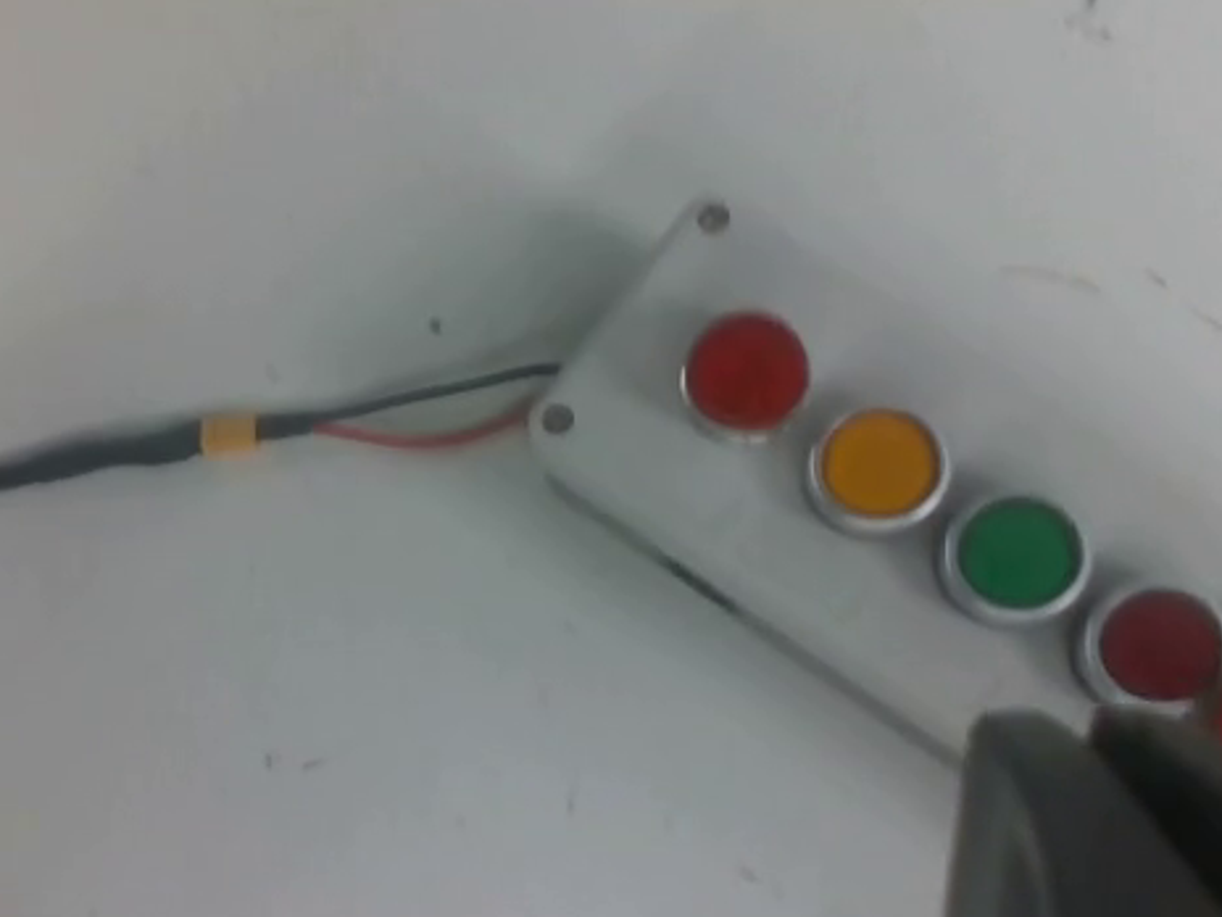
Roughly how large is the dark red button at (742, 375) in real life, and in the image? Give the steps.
Physical size ≈ 2.6 cm
Endpoints: (701, 417), (791, 328)
Size in the image = √((791 - 701)² + (417 - 328)²) = 127 px
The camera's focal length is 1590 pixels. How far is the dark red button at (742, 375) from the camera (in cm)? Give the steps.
Depth = focal length · physical size / size in the image = 1590 · 2.6 / 127 = 32.6 cm
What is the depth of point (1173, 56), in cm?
42.5
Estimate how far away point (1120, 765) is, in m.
0.097
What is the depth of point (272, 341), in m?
0.441
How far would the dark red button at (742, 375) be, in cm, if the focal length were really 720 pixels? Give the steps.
Depth = focal length · physical size / size in the image = 720 · 2.6 / 127 = 14.7 cm
